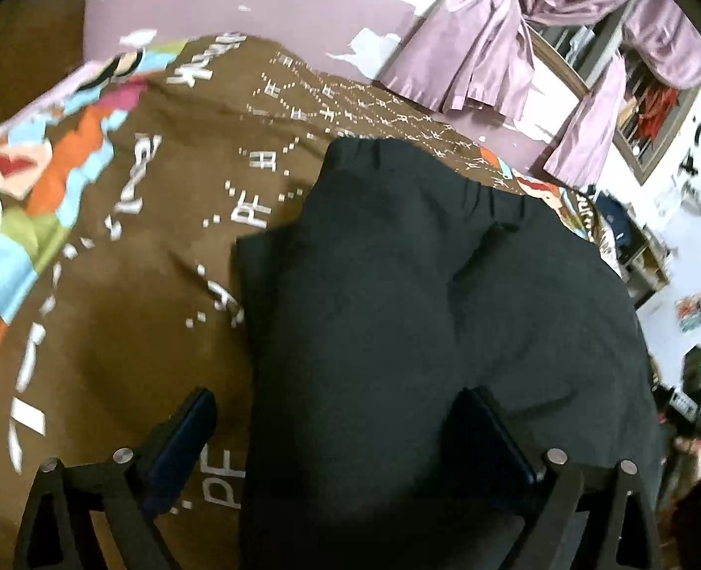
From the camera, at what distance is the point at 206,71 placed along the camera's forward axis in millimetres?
377

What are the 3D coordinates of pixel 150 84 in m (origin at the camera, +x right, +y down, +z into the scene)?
(-0.324, -0.344, 0.340)

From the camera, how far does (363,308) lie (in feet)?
0.379

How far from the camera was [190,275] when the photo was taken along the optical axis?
158 millimetres

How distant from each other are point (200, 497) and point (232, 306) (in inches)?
3.95

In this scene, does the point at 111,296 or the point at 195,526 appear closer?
the point at 195,526

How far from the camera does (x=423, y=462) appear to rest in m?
0.087

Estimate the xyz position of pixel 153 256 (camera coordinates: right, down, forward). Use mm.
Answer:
(-121, -19, 158)

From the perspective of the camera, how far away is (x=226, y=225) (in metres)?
0.187

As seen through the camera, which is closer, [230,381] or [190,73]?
[230,381]

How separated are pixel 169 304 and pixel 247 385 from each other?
6.3cm

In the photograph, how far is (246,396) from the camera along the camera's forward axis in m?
0.132

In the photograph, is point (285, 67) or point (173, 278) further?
point (285, 67)

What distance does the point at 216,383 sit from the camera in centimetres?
13.0

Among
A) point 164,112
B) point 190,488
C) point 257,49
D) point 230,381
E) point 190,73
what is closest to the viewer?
point 190,488

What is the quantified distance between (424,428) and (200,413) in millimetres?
81

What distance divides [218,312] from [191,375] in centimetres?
3.8

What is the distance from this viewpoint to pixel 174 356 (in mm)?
130

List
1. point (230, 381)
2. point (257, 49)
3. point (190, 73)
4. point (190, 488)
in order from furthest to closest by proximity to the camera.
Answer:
point (257, 49), point (190, 73), point (230, 381), point (190, 488)

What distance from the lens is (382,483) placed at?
7.8 centimetres

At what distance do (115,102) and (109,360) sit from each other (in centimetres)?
45.7

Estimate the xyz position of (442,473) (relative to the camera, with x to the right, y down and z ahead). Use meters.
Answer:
(0.032, 0.064, 0.086)

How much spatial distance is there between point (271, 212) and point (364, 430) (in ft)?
0.538
